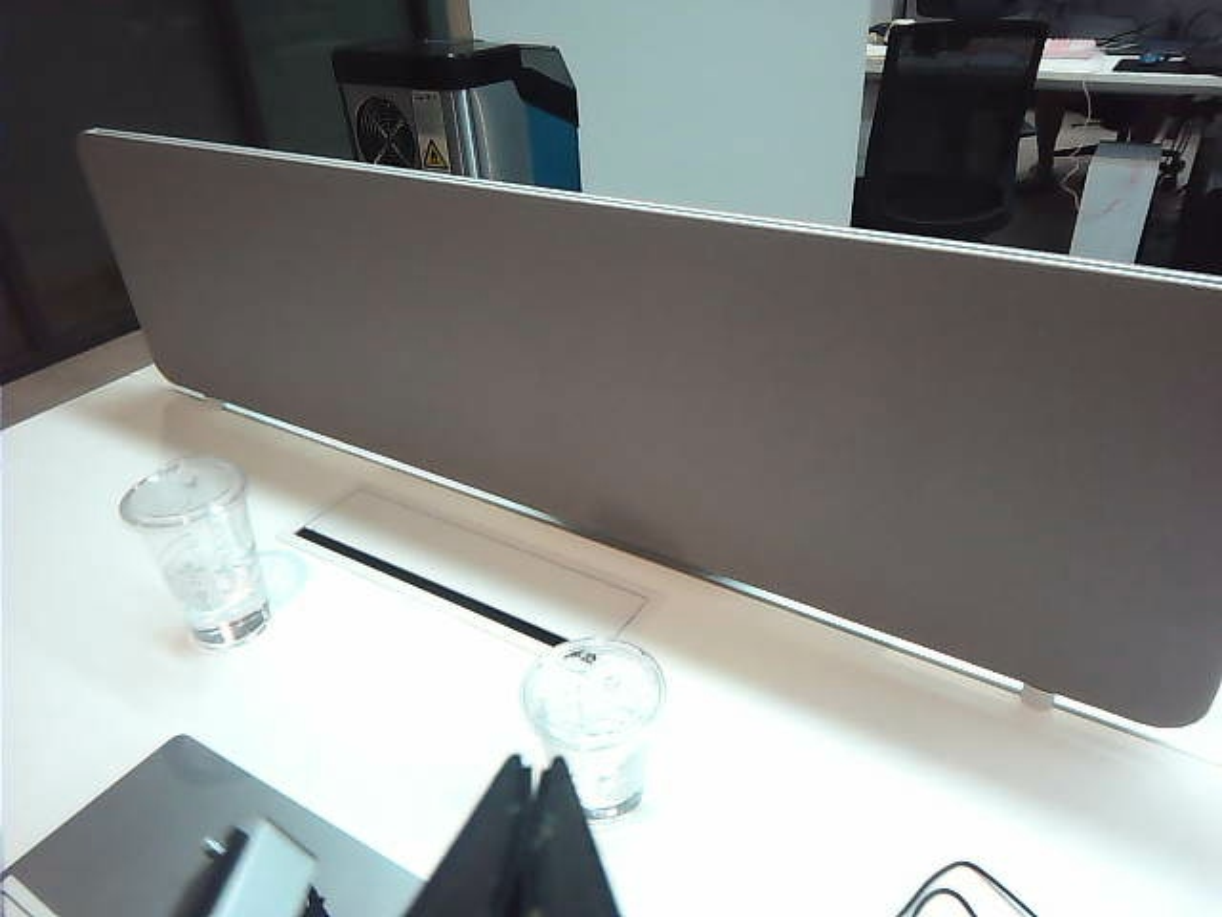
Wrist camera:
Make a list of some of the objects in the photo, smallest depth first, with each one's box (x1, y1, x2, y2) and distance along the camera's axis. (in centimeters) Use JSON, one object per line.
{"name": "clear glass cup", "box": [521, 638, 664, 820], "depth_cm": 55.6}
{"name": "gray desk divider panel", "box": [82, 132, 1222, 726], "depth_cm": 57.8}
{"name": "white desk", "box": [2, 369, 1222, 917], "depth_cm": 63.4}
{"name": "clear glass cup", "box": [118, 457, 269, 648], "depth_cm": 68.5}
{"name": "black silver machine", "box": [332, 0, 580, 191], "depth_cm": 121.1}
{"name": "black office chair", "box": [852, 21, 1048, 241], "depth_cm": 264.5}
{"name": "white desk", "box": [865, 44, 1222, 96], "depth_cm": 292.0}

